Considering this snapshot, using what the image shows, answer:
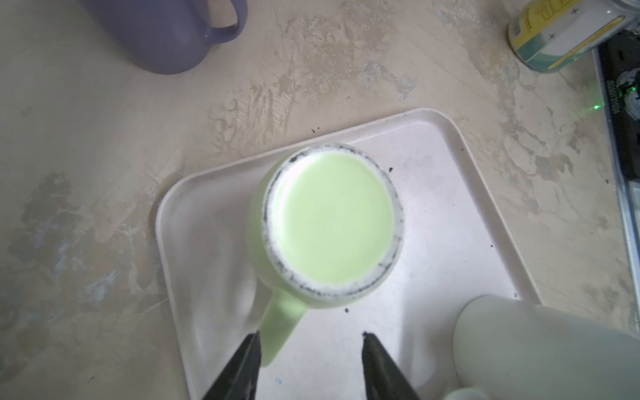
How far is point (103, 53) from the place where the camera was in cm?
19.3

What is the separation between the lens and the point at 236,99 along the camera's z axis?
8.14 inches

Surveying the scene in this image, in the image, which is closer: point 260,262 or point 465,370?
point 260,262

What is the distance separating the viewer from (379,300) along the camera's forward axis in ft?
0.632

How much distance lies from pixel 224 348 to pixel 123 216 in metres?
0.118

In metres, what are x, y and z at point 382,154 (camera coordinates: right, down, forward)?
(0.057, -0.040, 0.218)

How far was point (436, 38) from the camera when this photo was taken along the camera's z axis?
0.264m

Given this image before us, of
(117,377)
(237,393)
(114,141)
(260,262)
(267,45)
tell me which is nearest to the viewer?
(237,393)

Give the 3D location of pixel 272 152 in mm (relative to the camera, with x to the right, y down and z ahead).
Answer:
(-39, -36, 187)

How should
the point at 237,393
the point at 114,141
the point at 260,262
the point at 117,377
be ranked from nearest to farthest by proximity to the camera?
the point at 237,393, the point at 260,262, the point at 117,377, the point at 114,141

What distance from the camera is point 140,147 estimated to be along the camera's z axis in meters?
0.184

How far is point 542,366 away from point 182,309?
0.709 ft

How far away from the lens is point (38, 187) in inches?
6.51

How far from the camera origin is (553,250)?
0.235m

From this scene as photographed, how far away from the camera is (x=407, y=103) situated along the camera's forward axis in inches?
9.42

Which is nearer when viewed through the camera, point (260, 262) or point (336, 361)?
point (260, 262)

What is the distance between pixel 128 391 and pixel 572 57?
495 mm

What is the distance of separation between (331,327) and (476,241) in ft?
0.487

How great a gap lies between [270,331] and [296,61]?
8.61 inches

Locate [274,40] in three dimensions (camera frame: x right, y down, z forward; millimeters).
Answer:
(-46, -148, 226)

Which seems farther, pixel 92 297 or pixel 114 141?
pixel 114 141

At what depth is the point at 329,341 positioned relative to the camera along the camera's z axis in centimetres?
18.0

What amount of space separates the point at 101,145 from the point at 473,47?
383mm
